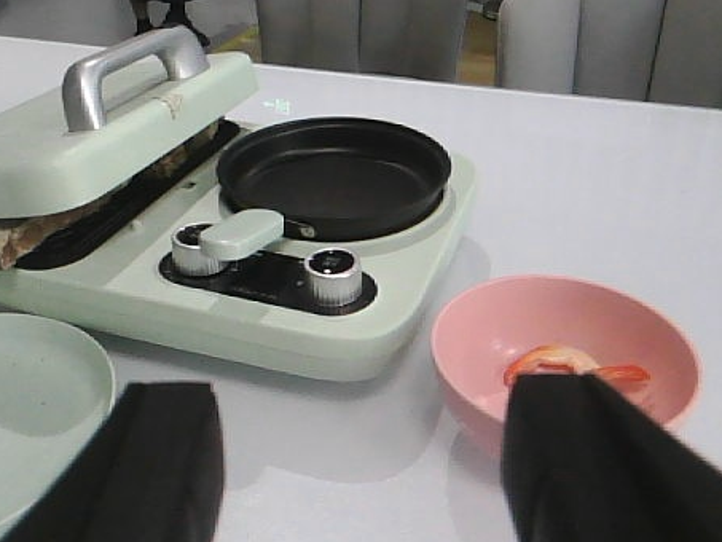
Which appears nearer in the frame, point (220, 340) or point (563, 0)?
point (220, 340)

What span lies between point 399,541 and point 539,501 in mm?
304

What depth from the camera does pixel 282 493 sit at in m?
0.40

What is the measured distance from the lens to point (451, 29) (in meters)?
1.68

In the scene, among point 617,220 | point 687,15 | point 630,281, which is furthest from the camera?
point 687,15

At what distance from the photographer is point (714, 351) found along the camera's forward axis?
50.2 cm

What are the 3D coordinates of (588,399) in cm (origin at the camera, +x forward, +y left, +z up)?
(9.9, -2.8, -1.6)

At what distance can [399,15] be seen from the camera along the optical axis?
1.76 metres

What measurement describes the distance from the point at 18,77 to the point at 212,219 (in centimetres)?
56.1

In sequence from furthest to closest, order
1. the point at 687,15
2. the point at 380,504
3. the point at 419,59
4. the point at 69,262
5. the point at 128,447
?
the point at 419,59 > the point at 687,15 > the point at 69,262 > the point at 380,504 > the point at 128,447

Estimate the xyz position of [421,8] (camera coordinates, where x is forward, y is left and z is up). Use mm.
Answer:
(1712, -134, 581)

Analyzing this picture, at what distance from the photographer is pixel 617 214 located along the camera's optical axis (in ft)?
2.13

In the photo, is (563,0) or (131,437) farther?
(563,0)

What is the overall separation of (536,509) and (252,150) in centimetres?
50.5

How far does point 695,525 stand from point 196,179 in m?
0.52

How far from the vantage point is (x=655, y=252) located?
60.0cm

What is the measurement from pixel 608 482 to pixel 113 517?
0.167 feet

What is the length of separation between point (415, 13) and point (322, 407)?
1.45 metres

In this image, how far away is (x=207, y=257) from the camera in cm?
45.0

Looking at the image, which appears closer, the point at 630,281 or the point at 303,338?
the point at 303,338

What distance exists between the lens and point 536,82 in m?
1.26

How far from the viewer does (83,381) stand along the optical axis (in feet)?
1.51

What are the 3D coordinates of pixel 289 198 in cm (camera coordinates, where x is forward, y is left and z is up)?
(54.4, 5.0, 5.1)
